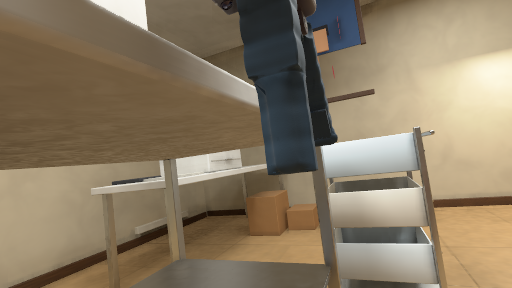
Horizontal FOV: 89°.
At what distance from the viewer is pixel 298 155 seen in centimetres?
17.7

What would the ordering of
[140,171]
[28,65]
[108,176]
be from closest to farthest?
[28,65], [108,176], [140,171]

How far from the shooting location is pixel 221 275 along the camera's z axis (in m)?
0.967

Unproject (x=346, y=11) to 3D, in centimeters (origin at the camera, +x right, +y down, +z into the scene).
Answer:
(93.4, -136.7, 268.6)

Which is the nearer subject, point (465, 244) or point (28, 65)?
point (28, 65)

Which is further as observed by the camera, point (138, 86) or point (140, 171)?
point (140, 171)

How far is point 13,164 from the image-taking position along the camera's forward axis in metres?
0.619

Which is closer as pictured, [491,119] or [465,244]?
[465,244]

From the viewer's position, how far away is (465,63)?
303.1 centimetres

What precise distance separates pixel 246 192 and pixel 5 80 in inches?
148.21

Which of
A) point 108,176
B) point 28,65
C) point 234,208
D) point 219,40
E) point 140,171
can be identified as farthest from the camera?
point 234,208

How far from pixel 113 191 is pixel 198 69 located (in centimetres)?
180.7

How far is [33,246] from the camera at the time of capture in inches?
86.15

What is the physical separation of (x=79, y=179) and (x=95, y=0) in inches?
83.97

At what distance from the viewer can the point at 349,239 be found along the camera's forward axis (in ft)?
5.296

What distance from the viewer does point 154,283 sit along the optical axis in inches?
38.22

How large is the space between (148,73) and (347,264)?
1267 mm

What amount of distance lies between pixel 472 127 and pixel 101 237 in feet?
14.045

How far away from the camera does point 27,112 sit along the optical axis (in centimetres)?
22.3

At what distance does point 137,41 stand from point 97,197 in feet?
10.170

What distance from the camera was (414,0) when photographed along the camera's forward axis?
3246 millimetres

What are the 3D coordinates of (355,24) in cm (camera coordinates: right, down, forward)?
(101.3, -121.6, 265.0)

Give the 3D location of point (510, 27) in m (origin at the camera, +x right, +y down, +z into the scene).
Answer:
(2.809, -1.286, 2.873)
